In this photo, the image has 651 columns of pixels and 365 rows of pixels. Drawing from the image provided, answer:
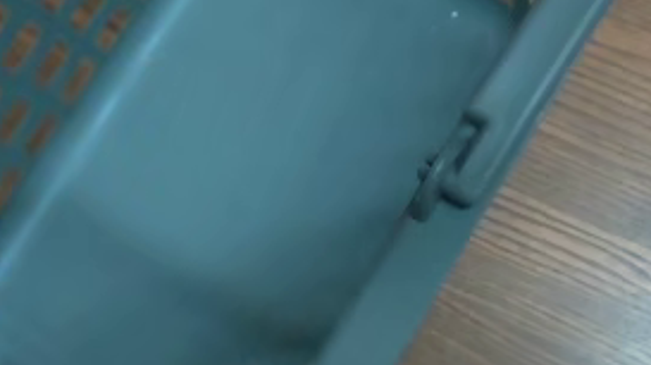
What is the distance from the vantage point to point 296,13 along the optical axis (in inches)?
19.09

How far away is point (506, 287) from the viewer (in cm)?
43.8

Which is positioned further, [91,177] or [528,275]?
[91,177]

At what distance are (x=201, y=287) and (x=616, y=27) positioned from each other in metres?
0.292

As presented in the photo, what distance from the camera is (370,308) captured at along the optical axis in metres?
0.178

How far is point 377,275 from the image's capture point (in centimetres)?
17.8

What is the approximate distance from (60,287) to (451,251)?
36.3 centimetres

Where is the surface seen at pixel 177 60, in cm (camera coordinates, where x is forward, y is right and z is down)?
(49.8, -8.7, -7.4)

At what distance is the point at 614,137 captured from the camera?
0.439 m

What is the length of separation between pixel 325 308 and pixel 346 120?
110mm

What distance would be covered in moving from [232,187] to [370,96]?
97mm

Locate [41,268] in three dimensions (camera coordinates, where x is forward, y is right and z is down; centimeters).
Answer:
(49.4, -16.3, 5.1)

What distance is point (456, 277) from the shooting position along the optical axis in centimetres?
44.6

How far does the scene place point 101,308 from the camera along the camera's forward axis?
48.0 centimetres

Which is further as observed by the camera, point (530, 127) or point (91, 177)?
point (91, 177)

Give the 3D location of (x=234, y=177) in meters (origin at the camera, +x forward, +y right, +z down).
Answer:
(0.475, -0.051, -0.003)

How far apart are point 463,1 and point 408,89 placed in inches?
2.47

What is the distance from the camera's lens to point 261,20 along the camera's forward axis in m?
0.490

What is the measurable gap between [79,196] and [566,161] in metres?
0.291

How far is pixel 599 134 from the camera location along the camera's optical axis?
441 mm

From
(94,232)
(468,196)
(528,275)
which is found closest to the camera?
(468,196)

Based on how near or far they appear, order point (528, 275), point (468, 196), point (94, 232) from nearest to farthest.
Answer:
point (468, 196) < point (528, 275) < point (94, 232)
